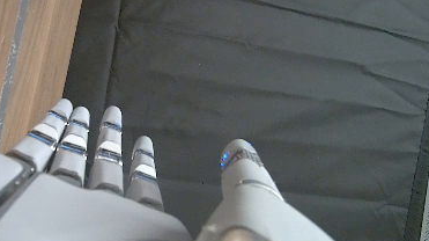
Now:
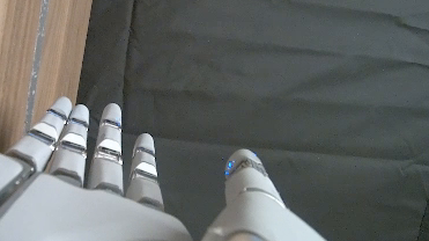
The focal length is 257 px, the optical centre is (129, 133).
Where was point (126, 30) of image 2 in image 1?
[107, 69]
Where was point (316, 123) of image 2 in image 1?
[291, 163]
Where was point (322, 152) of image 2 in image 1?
[298, 192]
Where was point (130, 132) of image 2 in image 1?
hidden
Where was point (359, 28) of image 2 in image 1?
[327, 74]
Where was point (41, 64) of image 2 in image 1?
[8, 110]
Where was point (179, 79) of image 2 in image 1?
[158, 117]
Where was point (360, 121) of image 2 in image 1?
[333, 162]
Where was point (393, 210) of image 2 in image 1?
out of view
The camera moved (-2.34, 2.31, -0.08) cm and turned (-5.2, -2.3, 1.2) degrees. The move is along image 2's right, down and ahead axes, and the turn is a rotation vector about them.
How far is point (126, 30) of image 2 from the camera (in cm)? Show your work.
Match in image 1: (107, 69)
Lens distortion: small, but non-square pixels can throw off triangulation
Estimated depth ~ 52.9 cm
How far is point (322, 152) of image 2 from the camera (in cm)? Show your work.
Match in image 1: (298, 192)
Lens distortion: small, but non-square pixels can throw off triangulation
Estimated depth ~ 57.6 cm
